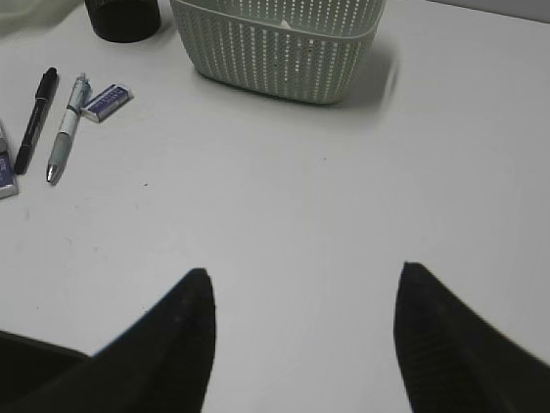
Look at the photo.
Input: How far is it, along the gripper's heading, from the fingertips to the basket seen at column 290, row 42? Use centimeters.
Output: Approx. 36.0 cm.
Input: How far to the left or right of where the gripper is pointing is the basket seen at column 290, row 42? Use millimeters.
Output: About 10 mm to the left, I think.
